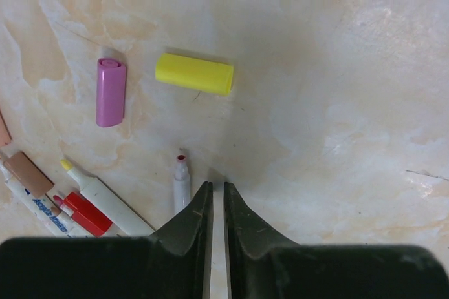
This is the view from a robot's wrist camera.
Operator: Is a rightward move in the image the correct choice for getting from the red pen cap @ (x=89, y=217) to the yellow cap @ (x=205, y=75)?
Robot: yes
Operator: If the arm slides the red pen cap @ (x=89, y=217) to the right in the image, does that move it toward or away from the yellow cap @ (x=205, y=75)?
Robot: toward
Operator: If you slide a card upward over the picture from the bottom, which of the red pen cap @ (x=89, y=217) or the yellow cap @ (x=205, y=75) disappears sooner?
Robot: the red pen cap
